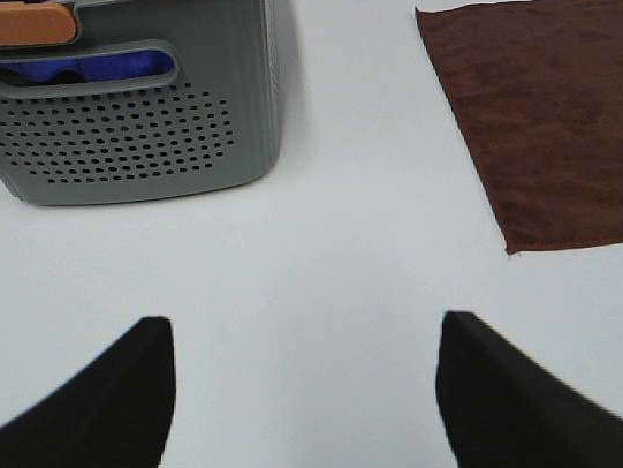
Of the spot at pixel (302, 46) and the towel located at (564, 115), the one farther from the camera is the spot at pixel (302, 46).
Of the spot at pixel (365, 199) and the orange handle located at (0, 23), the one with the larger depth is the spot at pixel (365, 199).
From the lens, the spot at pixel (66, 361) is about 39.2 centimetres away.
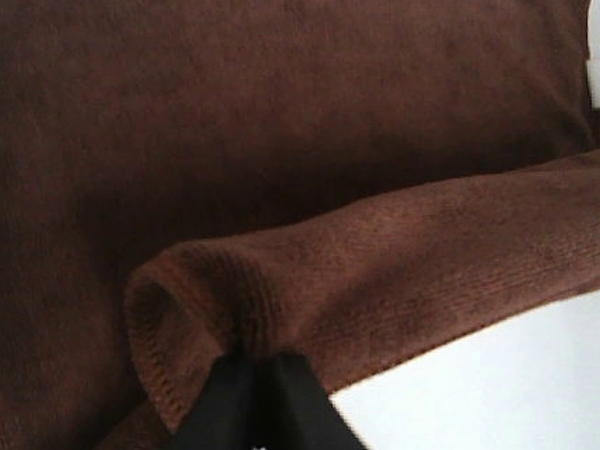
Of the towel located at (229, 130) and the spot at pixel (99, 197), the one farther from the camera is the towel located at (229, 130).
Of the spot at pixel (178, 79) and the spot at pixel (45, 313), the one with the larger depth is the spot at pixel (178, 79).
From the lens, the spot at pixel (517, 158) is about 33.0 centimetres away.
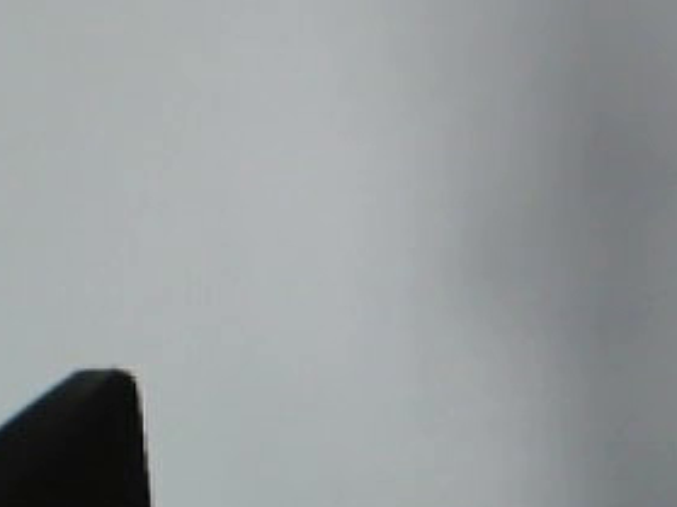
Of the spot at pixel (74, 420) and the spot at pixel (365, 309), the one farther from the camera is the spot at pixel (365, 309).
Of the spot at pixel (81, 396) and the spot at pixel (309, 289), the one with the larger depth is the spot at pixel (309, 289).
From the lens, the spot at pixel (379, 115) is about 37.1 centimetres away.
